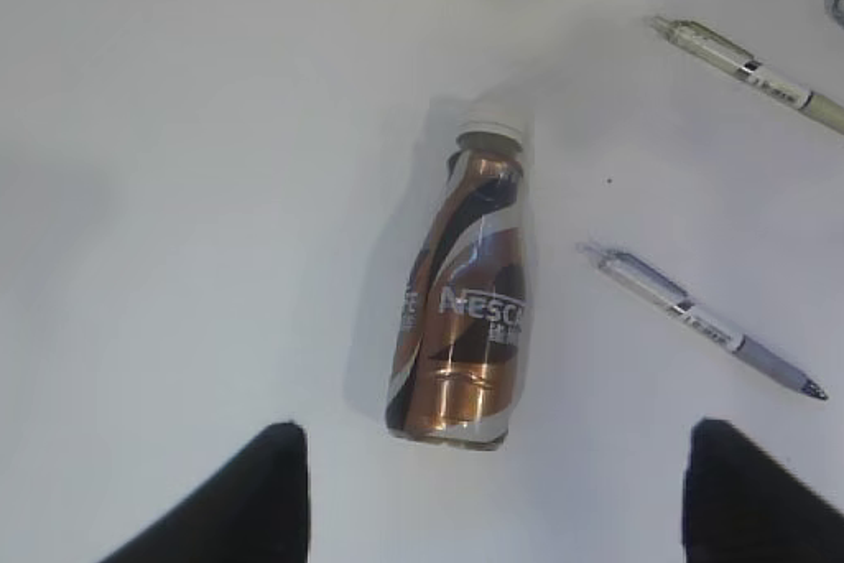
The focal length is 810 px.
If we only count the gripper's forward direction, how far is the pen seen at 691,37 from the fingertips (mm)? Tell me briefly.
Approx. 354 mm.
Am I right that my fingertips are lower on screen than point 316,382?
Yes.
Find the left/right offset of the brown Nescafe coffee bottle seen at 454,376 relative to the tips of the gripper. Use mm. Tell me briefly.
Looks like 16 mm left.
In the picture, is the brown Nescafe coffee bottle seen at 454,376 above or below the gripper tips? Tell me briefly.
In the picture, the brown Nescafe coffee bottle seen at 454,376 is above the gripper tips.
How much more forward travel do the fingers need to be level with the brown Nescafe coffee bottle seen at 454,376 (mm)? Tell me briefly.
210 mm more.
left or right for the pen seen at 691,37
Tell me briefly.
Right, as far as I can tell.
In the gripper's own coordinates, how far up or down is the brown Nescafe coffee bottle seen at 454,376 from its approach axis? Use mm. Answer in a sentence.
It's 98 mm down in the gripper's frame.
